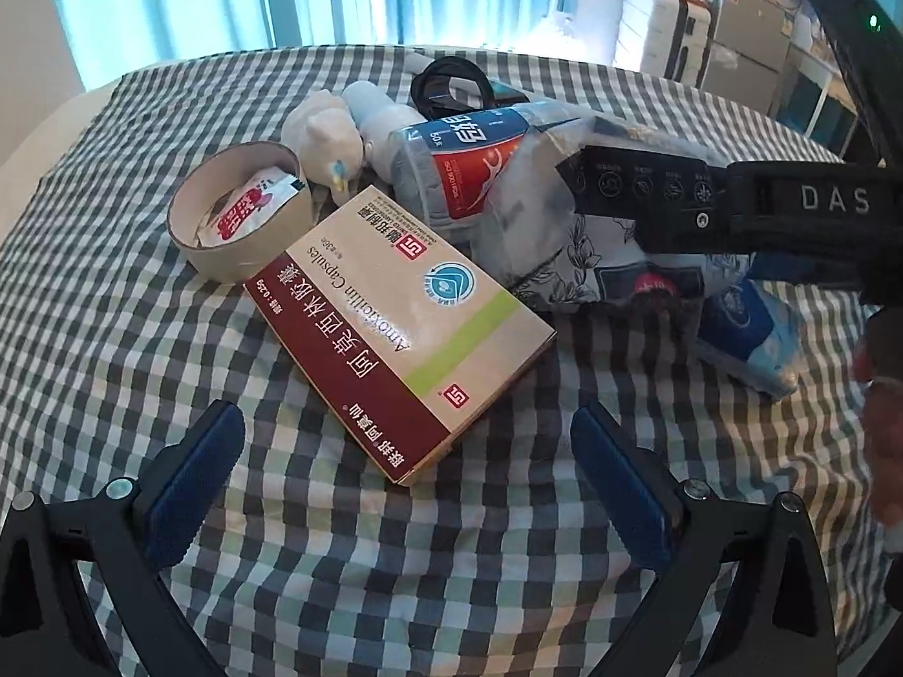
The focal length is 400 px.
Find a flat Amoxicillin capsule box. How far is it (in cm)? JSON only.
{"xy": [403, 334], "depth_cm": 12.7}
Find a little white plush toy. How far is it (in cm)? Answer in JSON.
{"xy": [326, 140], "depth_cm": 19.2}
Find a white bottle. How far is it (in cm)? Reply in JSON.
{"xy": [377, 121], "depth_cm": 21.1}
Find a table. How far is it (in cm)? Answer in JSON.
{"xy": [67, 302], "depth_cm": 18.6}
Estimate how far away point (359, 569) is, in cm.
11.0
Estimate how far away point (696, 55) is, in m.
0.998
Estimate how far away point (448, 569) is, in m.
0.110
